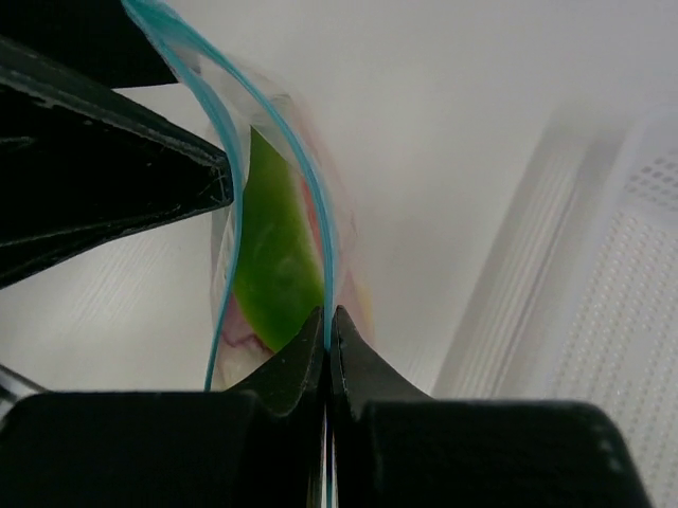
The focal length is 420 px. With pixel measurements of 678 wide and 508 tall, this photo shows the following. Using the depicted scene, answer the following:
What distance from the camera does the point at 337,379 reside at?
8.5cm

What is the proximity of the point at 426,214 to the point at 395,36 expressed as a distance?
0.197 metres

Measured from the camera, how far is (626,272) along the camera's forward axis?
15.88 inches

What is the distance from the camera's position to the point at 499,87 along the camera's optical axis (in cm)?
43.3

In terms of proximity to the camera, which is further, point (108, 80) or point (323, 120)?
point (323, 120)

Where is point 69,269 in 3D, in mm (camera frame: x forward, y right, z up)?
(385, -252, -11)

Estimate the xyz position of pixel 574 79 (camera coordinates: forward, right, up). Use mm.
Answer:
(438, 252, 190)

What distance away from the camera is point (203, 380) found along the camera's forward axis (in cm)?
37.3

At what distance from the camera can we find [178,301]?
38.4cm

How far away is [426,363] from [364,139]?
227 mm

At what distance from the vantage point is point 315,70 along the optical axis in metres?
0.428

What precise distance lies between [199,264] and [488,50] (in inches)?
14.71

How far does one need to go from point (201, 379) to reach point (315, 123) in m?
0.269

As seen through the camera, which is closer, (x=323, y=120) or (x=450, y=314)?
(x=450, y=314)

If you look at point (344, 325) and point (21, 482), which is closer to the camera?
point (21, 482)

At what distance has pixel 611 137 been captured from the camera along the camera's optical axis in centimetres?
42.9

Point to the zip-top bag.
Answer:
(277,265)

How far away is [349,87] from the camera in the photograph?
0.426 m
